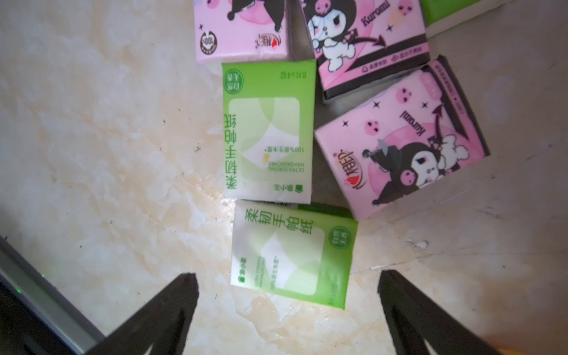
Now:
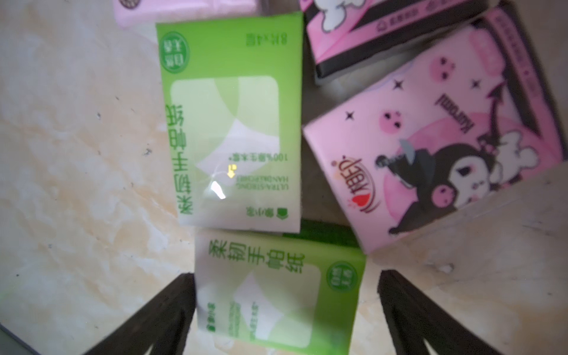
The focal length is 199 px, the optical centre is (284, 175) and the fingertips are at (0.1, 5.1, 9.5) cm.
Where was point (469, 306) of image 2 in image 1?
[442, 276]
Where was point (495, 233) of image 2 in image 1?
[458, 216]
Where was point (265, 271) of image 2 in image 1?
[285, 232]
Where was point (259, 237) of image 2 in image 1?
[281, 208]
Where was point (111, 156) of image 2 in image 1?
[169, 152]
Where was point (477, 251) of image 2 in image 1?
[445, 230]
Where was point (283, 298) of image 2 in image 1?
[297, 253]
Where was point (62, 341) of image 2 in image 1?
[108, 306]
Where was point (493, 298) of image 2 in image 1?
[460, 270]
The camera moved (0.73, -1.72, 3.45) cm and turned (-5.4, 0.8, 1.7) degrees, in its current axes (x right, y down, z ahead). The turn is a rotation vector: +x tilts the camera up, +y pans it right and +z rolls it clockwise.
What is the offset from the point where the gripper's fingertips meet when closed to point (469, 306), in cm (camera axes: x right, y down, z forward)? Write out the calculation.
Same point in image 1: (442, 276)
Lens distortion: small
Without the rotation = (442, 276) rotated by (5.4, -0.8, -1.7) degrees = (434, 248)
Shift in y = 248 − 306 = -58 px
Pixels from centre = 248 − 175 = 73 px
Depth = (focal length × move down − pixels from centre × move ahead) ÷ shift = (199 × (-1.72) − 73 × 3.45) ÷ (-58) = (-342.28 − 251.85) ÷ (-58) = -594.13 ÷ (-58) = 10.2 cm
Right of the camera ≈ 9.5 cm
Down from the camera ≈ 6.3 cm
Offset = (right, down, depth) − fingertips = (9.5, 6.3, 10.2) − (0.1, 5.1, 9.5) = (9.4, 1.2, 0.7) cm
Between the fingers? no
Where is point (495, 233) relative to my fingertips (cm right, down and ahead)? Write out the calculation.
Same point in image 1: (458, 216)
Lens distortion: small
Without the rotation = (458, 216) rotated by (5.4, -0.8, -1.7) degrees = (452, 191)
Shift in x = 452 − 495 = -43 px
Pixels from centre = 452 − 284 = 168 px
Depth = (focal length × move right − pixels from centre × move ahead) ÷ shift = (199 × 0.73 − 168 × 3.45) ÷ (-43) = (145.27 − 579.6) ÷ (-43) = -434.33 ÷ (-43) = 10.1 cm
Right of the camera = (x − centre x) × depth ÷ focal length = (495 − 284) × 10.1 ÷ 199 = 10.7 cm
Down from the camera = (y − centre y) × depth ÷ focal length = (233 − 175) × 10.1 ÷ 199 = 2.9 cm
Offset = (right, down, depth) − fingertips = (10.7, 2.9, 10.1) − (0.1, 5.1, 9.5) = (10.6, -2.2, 0.6) cm
Between the fingers? no
